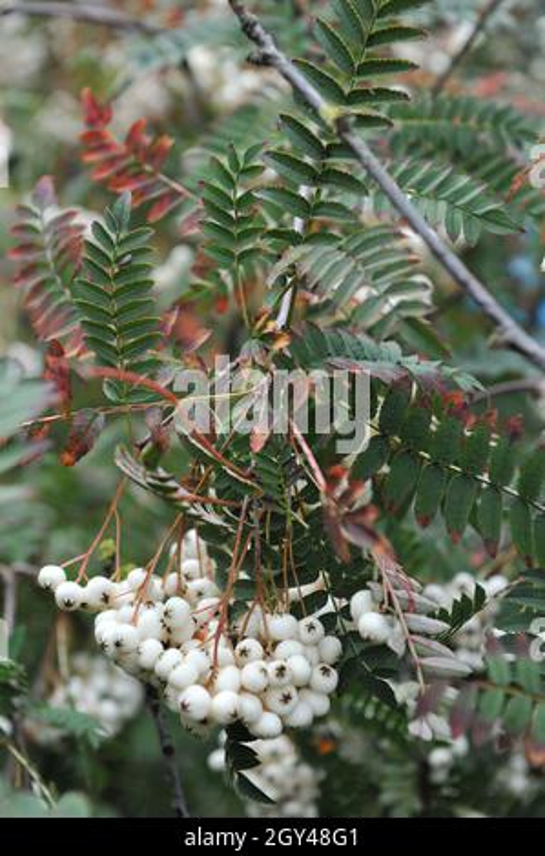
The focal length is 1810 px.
The depth gap between the cluster of white berries at column 206, row 651 and the farther red-tinged leaf at column 50, row 264 is 4.4 in.
The distance from the camera to the thin branch at column 168, row 753 is 24.5 in.
The depth of the spot at column 234, row 603 is 20.7 in.
